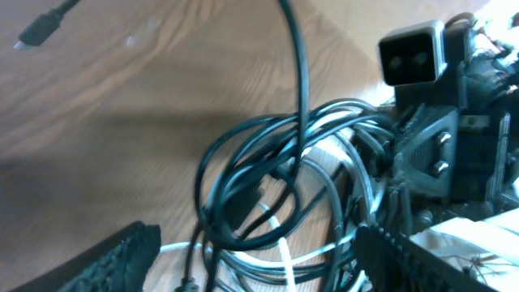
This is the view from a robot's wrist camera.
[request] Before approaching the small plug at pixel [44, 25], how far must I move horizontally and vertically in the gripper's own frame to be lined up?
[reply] 10.7 inches left, 2.5 inches up
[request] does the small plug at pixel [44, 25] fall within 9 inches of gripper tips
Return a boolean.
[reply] False
